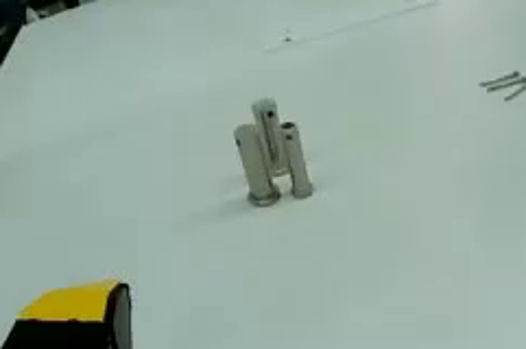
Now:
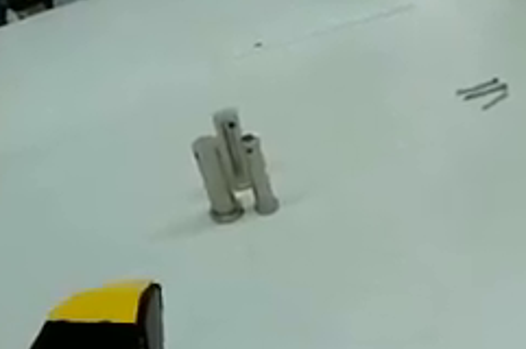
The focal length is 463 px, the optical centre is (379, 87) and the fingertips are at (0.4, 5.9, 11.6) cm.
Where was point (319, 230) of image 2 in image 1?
[351, 215]
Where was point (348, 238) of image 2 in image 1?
[380, 222]
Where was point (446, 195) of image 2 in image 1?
[472, 183]
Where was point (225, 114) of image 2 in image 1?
[264, 104]
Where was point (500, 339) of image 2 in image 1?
out of view
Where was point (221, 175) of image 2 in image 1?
[260, 161]
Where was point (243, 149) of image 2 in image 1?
[282, 136]
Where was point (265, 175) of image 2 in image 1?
[302, 162]
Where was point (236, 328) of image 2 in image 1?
[275, 305]
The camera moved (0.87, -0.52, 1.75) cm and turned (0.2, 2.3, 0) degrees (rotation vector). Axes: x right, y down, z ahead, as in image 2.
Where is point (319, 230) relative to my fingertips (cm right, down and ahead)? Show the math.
In image 1: (351, 215)
Lens distortion: too large to triangulate
Depth ≈ 31.2 cm
Right of the camera ≈ -4.2 cm
Down from the camera ≈ 10.0 cm
Offset = (right, down, depth) - fingertips = (-4.2, 10.0, 31.2) - (0.4, 5.9, 11.6) = (-4.6, 4.1, 19.6) cm
Between the fingers? no
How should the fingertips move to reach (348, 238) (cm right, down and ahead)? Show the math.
In image 1: (380, 222)
Lens distortion: too large to triangulate
Depth ≈ 30.4 cm
Right of the camera ≈ -2.1 cm
Down from the camera ≈ 10.4 cm
Offset = (right, down, depth) - fingertips = (-2.1, 10.4, 30.4) - (0.4, 5.9, 11.6) = (-2.5, 4.5, 18.8) cm
Between the fingers? no
